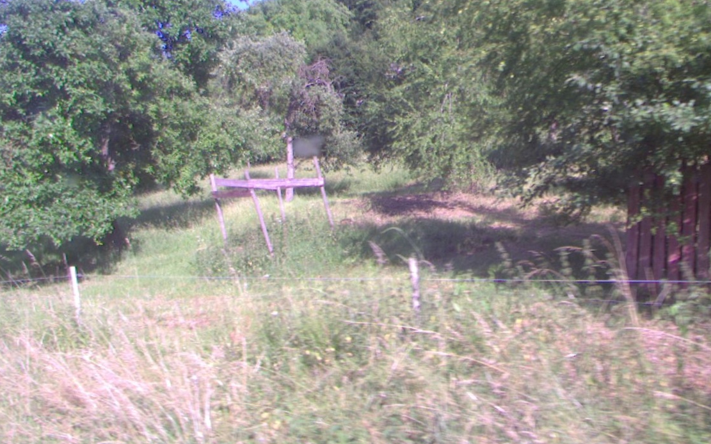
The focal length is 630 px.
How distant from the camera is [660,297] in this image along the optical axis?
8.06 m

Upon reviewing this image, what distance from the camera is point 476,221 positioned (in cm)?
1486

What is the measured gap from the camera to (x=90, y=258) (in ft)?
60.6

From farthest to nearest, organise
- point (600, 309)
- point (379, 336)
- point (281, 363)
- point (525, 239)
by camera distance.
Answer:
1. point (525, 239)
2. point (600, 309)
3. point (379, 336)
4. point (281, 363)

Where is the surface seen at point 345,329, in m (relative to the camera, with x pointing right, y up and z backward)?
(-0.08, -0.90, -5.51)

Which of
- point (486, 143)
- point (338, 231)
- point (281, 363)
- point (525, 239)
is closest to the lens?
point (281, 363)

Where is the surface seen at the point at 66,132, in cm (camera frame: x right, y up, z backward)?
(-613, 182, -1505)

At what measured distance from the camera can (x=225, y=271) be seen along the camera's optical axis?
12.4 metres

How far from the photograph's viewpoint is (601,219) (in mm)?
13667

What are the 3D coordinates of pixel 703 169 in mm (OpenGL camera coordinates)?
(4479, 669, -7578)

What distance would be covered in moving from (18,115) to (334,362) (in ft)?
43.7

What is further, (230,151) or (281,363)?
(230,151)

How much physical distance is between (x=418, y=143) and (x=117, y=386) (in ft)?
36.9

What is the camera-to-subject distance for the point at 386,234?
14.0 metres

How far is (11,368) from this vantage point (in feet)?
22.5

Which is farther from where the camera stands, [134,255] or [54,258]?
[54,258]

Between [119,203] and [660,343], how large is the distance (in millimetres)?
13590

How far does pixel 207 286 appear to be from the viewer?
12267 mm

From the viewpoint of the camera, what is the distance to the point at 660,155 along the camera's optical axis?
701 cm

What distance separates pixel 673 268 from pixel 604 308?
3.80 feet

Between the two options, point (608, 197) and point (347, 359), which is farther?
point (608, 197)

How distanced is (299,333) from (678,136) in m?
4.78

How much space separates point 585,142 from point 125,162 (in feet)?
49.6
